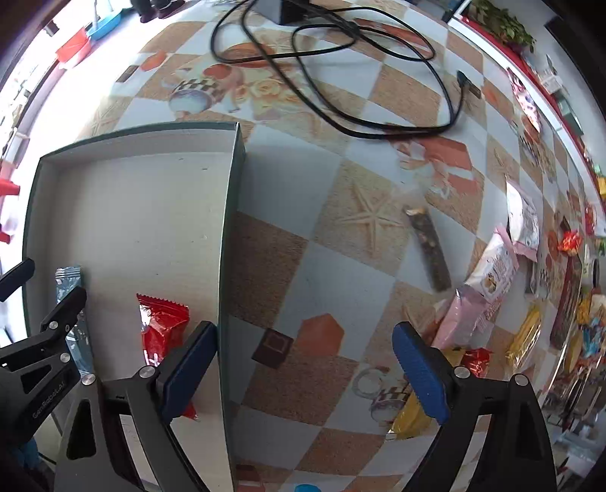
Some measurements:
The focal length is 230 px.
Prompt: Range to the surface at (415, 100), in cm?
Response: 14.1 cm

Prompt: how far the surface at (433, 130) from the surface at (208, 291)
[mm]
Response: 193 mm

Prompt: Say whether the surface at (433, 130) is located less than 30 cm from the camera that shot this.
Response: Yes

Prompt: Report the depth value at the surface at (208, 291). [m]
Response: 0.118 m

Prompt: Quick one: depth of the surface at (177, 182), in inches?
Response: 4.7 in

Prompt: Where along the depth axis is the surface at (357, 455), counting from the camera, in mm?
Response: 133 mm

